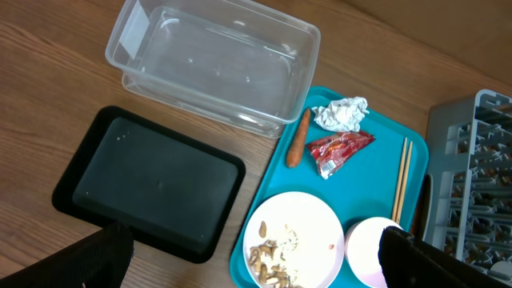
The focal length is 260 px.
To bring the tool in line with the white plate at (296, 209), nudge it right.
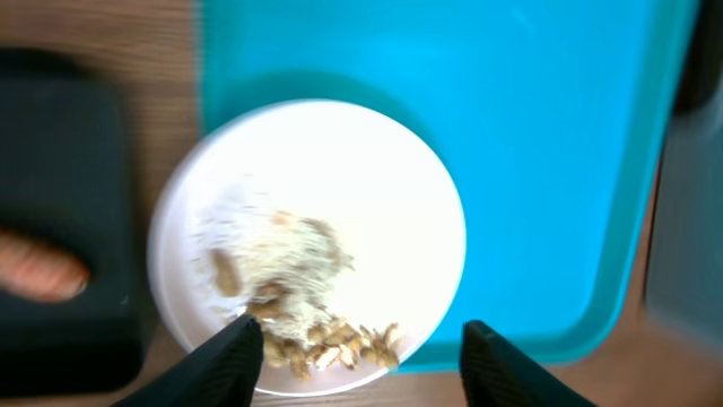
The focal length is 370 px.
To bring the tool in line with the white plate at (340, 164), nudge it left.
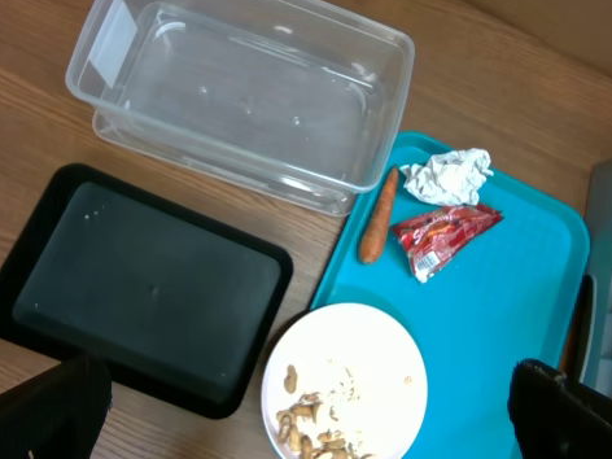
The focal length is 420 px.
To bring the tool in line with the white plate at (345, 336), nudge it right.
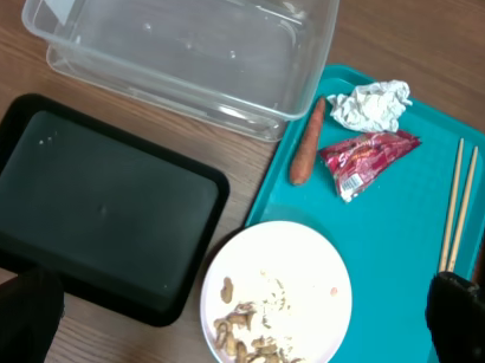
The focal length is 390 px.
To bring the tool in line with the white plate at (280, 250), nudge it right.
